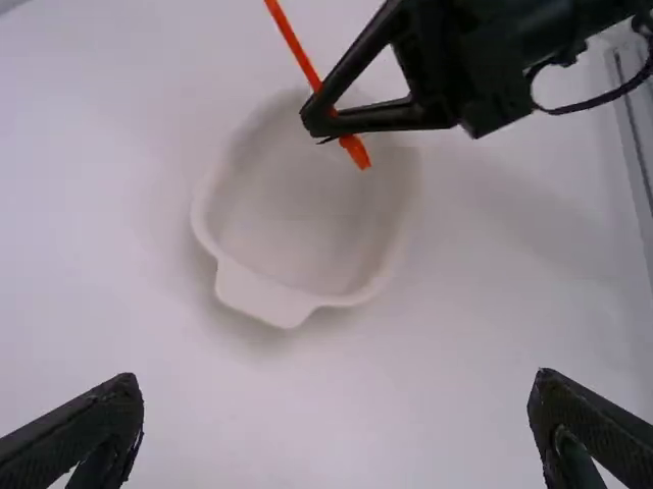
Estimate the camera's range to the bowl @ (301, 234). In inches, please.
About 12.1 inches
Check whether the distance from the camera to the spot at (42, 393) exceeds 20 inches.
No
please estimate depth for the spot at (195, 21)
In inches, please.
About 16.6 inches
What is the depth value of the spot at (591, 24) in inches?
About 7.1 inches
